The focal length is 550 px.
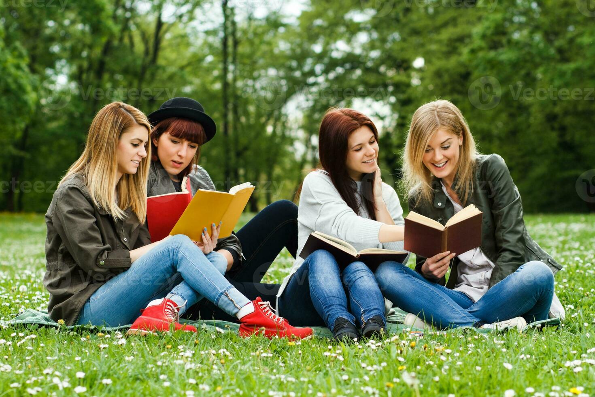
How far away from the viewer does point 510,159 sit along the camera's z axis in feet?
80.5

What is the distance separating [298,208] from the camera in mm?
4598

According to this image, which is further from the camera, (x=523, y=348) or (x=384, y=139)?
(x=384, y=139)

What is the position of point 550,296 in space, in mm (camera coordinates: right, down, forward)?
(1602, 621, 3477)

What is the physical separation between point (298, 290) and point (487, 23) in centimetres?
1772

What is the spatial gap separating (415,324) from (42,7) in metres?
20.1

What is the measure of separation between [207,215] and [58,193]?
938 mm

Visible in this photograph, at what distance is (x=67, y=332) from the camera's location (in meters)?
3.40

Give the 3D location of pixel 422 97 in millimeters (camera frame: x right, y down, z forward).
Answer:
(5144, -4130, 22562)

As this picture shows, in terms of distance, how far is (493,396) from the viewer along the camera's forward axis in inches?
89.1

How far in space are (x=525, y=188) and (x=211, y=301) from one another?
23588 mm

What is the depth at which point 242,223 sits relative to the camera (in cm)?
1633

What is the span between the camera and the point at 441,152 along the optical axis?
3889 millimetres

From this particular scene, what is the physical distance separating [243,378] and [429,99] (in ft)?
68.7

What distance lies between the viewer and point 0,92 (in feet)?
56.4

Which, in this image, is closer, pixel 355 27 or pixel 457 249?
pixel 457 249

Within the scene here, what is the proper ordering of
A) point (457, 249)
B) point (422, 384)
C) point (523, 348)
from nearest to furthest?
1. point (422, 384)
2. point (523, 348)
3. point (457, 249)

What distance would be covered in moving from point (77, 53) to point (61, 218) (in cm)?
2353

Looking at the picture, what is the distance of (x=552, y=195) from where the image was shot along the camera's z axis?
2409 centimetres

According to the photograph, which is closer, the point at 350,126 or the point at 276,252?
the point at 350,126

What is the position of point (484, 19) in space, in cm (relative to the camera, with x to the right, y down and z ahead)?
(667, -636, 1956)

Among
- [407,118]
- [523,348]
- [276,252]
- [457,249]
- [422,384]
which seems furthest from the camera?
[407,118]

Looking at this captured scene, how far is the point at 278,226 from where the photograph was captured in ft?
15.2
